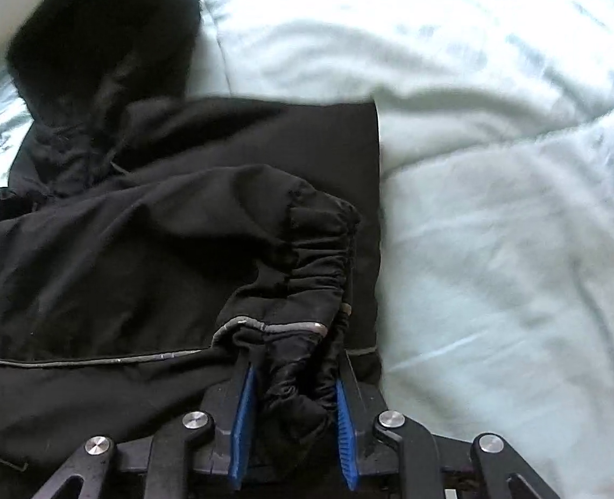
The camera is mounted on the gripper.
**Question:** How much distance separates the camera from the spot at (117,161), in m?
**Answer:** It's roughly 0.153 meters from the lens.

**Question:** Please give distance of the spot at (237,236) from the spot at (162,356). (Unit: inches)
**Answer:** I'd say 2.3 inches.

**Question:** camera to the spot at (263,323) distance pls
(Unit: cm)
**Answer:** The depth is 10.6 centimeters.

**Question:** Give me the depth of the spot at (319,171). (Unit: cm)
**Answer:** Close to 13.7 centimeters.

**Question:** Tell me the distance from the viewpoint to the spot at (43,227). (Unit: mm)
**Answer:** Somewhere near 130 millimeters.

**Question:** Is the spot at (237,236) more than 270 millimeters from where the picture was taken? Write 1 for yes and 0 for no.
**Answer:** 0

